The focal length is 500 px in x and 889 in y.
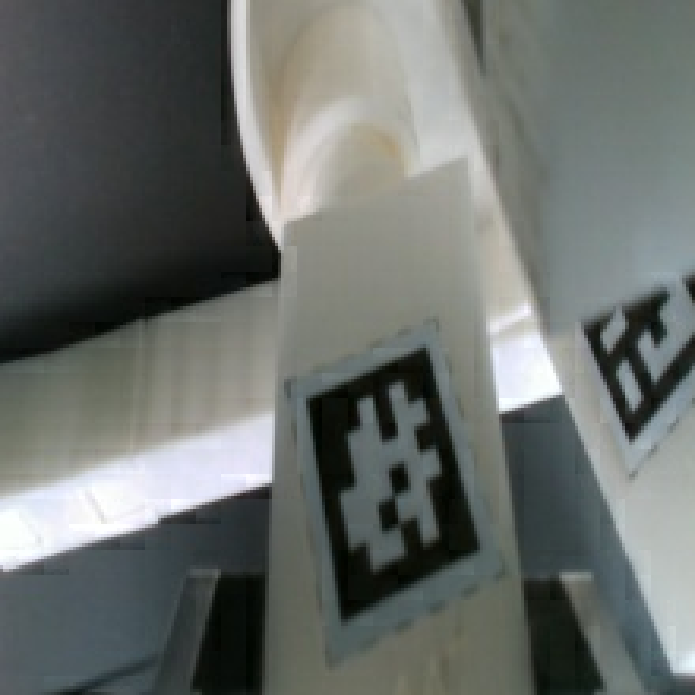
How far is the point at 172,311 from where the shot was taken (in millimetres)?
162

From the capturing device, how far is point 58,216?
14.2 cm

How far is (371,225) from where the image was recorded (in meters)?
0.08

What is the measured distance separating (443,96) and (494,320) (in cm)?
3.7

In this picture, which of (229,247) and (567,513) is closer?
(229,247)

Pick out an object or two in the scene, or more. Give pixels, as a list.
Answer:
- held leg block [386,437]

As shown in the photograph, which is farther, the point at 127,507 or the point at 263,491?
the point at 263,491

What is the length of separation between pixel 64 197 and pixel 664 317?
145 millimetres

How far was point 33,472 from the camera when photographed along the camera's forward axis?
0.478 ft

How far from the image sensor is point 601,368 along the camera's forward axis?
0.10 metres

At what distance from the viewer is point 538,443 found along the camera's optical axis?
8.93 inches

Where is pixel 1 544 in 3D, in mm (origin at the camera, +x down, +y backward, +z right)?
(34, -152, -104)

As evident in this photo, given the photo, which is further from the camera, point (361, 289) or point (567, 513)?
point (567, 513)

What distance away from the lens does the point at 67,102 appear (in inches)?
5.01

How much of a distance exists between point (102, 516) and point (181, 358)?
0.04 m

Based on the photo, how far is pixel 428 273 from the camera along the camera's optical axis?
3.04 inches

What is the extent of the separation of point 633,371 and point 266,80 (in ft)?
0.27

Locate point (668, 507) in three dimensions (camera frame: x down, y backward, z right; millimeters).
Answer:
(16, -87, 56)
